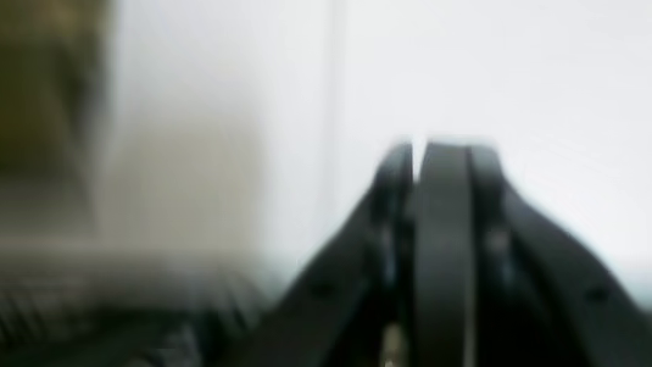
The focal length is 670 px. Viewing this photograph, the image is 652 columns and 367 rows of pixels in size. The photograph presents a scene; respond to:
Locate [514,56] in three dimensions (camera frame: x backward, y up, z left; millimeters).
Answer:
(-221, 43, -64)

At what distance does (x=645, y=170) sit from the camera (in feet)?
0.718

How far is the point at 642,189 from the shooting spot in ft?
0.717

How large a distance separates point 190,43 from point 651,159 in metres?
0.157

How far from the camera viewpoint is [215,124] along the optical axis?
0.222 meters

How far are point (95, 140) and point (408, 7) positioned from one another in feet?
0.347

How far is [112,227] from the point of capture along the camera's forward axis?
0.727ft

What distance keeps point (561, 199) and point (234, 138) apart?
0.109m

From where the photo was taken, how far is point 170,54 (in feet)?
0.732

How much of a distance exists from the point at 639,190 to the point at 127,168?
0.552 ft

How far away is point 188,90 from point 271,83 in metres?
0.025

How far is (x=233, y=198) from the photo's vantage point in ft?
0.725

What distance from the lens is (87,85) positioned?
0.223 m

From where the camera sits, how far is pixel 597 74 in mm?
220

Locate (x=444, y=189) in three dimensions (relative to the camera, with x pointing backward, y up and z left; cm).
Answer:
(-9.9, -0.1, -1.8)

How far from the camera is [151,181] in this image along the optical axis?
0.728ft

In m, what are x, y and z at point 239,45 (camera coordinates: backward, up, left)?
(-0.223, 0.042, 0.025)

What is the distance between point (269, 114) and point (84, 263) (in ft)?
0.239
